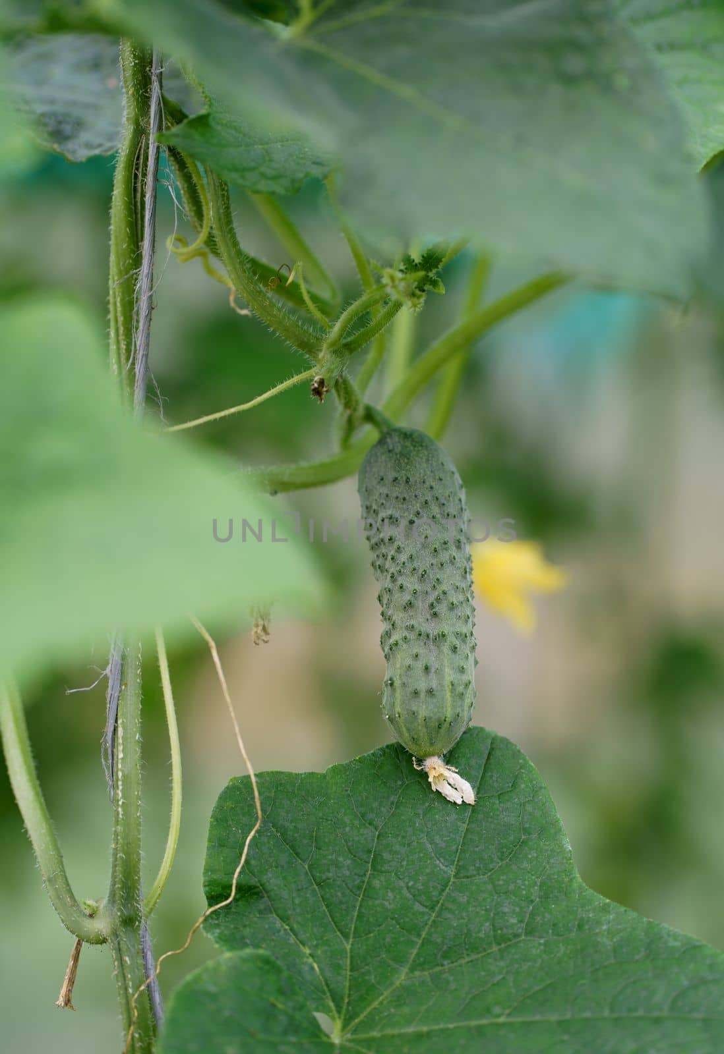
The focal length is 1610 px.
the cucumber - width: 2.3 centimetres
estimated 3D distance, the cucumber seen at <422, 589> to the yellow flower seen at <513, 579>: 21.0 centimetres
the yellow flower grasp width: 3.4 centimetres
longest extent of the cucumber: 9.3 centimetres
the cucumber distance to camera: 40.1 centimetres
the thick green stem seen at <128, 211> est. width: 0.7 centimetres
